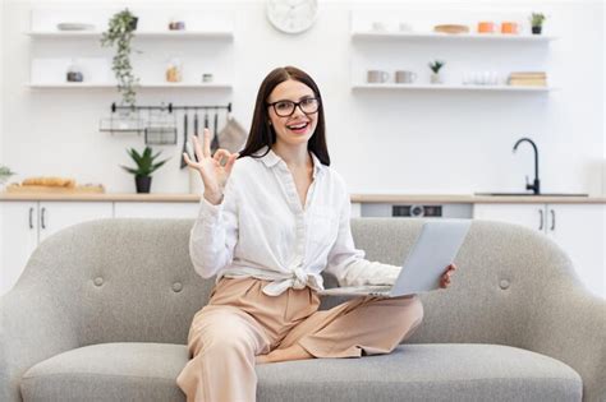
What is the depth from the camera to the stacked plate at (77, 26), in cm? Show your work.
Edge pixels: (56, 26), (94, 26)
Physical size across the line of sight ≈ 23.1 cm
Size in pixels = 94 - 56 = 38 px
Focal length ≈ 840 px
Distance = focal length · physical size / size in pixels = 840 · 23.1 / 38 = 510.6 cm
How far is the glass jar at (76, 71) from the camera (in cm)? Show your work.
Edge pixels: (75, 60), (75, 82)
Physical size across the line of sight ≈ 14.1 cm
Size in pixels = 82 - 60 = 22 px
Distance = focal length · physical size / size in pixels = 840 · 14.1 / 22 = 538.4 cm
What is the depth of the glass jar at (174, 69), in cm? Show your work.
Edge pixels: (173, 58), (174, 82)
Physical size across the line of sight ≈ 15.0 cm
Size in pixels = √((174 - 173)² + (82 - 58)²) = 24 px
Distance = focal length · physical size / size in pixels = 840 · 15.0 / 24 = 525.0 cm
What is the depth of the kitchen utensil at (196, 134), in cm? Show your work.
Edge pixels: (196, 113), (196, 158)
Physical size across the line of sight ≈ 28.5 cm
Size in pixels = 158 - 113 = 45 px
Distance = focal length · physical size / size in pixels = 840 · 28.5 / 45 = 532.0 cm
